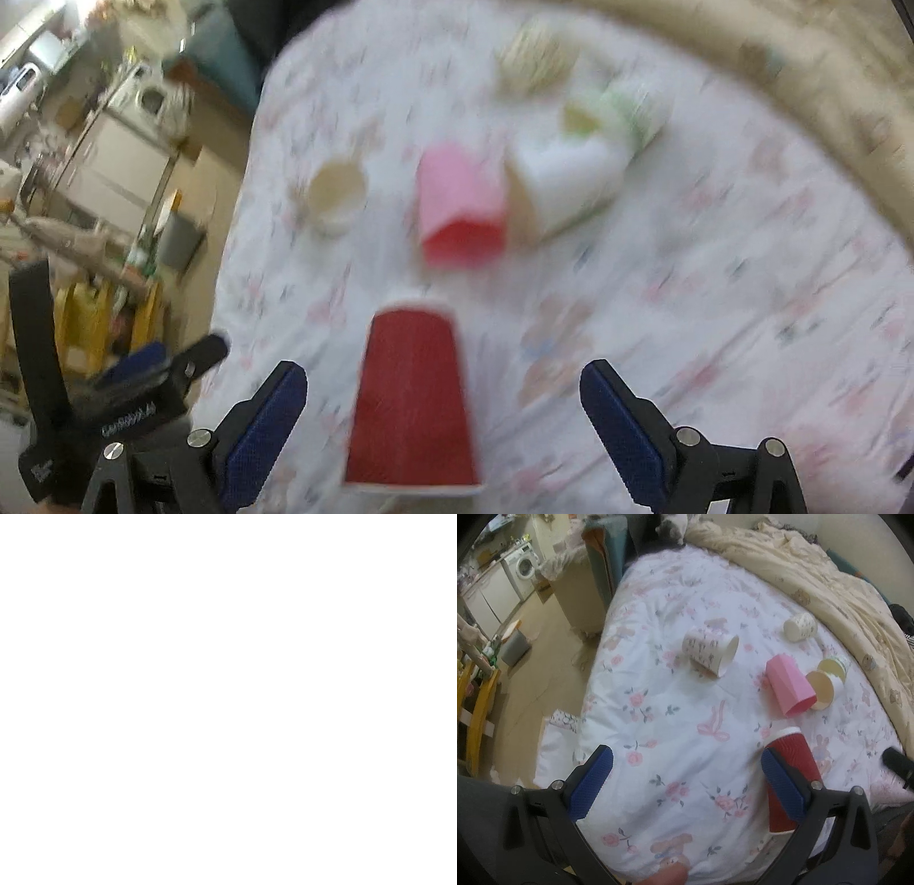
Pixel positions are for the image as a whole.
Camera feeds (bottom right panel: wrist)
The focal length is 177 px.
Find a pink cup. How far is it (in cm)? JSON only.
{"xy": [789, 688], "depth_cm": 23.1}
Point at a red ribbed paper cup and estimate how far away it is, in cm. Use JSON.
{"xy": [798, 752], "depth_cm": 17.4}
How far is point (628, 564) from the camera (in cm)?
41.5
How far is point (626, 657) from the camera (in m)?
0.268
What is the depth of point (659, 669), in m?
0.274
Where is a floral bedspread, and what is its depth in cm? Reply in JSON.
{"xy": [674, 696], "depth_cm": 26.1}
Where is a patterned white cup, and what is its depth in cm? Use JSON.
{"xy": [710, 649], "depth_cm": 24.3}
